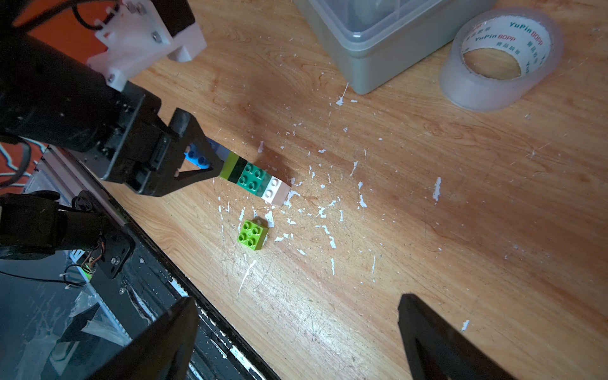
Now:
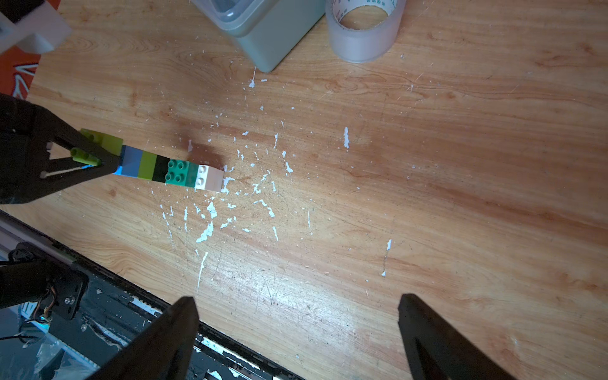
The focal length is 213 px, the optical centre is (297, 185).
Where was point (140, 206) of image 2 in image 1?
[199, 192]
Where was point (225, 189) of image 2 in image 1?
[288, 202]
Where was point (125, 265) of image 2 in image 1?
[172, 244]
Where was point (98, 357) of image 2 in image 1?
[129, 324]
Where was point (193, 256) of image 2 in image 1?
[240, 259]
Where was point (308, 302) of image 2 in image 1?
[354, 354]
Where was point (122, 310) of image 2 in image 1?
[159, 286]
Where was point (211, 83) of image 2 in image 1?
[296, 90]
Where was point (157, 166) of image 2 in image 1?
[235, 167]
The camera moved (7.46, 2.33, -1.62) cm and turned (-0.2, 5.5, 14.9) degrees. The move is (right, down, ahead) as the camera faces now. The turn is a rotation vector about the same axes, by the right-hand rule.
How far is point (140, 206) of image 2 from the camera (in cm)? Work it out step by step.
In image 1: (199, 192)
Lens distortion: small
Without the rotation = (199, 192) rotated by (0.2, -5.5, -14.9) degrees = (179, 221)
Shift in x = 179 - 140 = 39 px
Pixels from centre = 179 - 297 = -118 px
Depth = (focal length · move right - pixels from centre · move ahead) / shift = (213 · 7.46 - (-118) · (-1.62)) / 39 = (1588.98 - 191.16) / 39 = 1397.82 / 39 = 35.8 cm
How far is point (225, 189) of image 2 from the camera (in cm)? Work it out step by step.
In image 1: (288, 202)
Lens distortion: small
Without the rotation = (288, 202) rotated by (0.2, -5.5, -14.9) degrees = (272, 206)
Shift in x = 272 - 225 = 47 px
Pixels from centre = 272 - 297 = -25 px
Depth = (focal length · move right - pixels from centre · move ahead) / shift = (213 · 7.46 - (-25) · (-1.62)) / 47 = (1588.98 - 40.5) / 47 = 1548.48 / 47 = 32.9 cm
